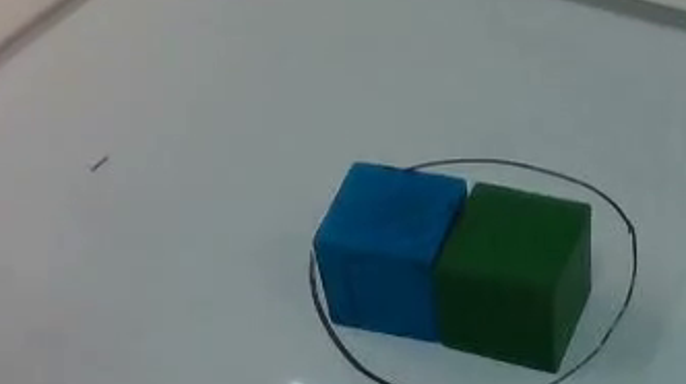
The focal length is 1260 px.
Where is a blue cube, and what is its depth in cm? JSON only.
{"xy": [383, 250], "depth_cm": 48.1}
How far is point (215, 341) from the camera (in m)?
0.53
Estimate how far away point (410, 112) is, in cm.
62.4
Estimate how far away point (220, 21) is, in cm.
68.5
